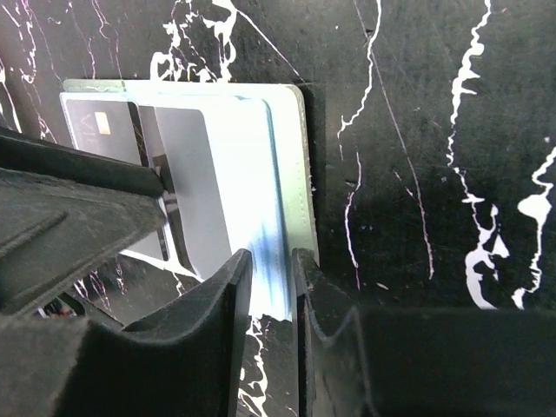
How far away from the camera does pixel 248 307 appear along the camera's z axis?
0.506 feet

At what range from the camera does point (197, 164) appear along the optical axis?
0.15m

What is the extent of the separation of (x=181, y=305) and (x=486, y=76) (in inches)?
3.64

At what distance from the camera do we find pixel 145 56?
0.17m

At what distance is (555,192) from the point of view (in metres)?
0.09

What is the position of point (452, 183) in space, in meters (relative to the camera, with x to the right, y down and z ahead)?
(0.050, -0.007, 0.105)

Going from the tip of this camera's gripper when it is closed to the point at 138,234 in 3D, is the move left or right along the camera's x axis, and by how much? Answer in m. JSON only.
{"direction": "left", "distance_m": 0.052}

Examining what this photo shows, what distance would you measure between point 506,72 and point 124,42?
0.15m

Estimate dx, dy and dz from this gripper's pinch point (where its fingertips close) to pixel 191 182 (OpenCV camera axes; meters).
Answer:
(-0.033, -0.030, 0.013)

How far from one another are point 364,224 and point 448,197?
3.1 centimetres

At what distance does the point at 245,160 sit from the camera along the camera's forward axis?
138 millimetres

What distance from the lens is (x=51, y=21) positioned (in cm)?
20.3

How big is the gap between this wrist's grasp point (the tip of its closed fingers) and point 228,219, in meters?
0.02

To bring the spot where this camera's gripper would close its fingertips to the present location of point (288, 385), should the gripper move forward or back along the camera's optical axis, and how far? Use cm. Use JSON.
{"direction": "forward", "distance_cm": 5.2}

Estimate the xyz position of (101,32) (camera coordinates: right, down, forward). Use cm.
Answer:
(-8.3, -8.3, 17.9)

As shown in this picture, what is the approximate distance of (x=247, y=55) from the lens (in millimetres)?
132

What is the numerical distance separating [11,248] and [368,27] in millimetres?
137

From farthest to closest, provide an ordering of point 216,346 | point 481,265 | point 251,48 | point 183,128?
point 183,128, point 251,48, point 481,265, point 216,346

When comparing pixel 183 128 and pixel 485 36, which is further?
pixel 183 128

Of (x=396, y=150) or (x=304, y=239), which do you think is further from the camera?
(x=304, y=239)

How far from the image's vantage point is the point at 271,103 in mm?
127

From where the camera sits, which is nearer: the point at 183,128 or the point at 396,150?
the point at 396,150

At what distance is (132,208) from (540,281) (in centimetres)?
13.8

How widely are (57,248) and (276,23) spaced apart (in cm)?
11.2

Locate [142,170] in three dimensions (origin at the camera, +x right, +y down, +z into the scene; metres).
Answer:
(-0.062, -0.017, 0.176)

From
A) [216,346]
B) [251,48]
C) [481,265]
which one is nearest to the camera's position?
[216,346]

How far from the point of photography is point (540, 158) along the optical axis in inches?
3.52
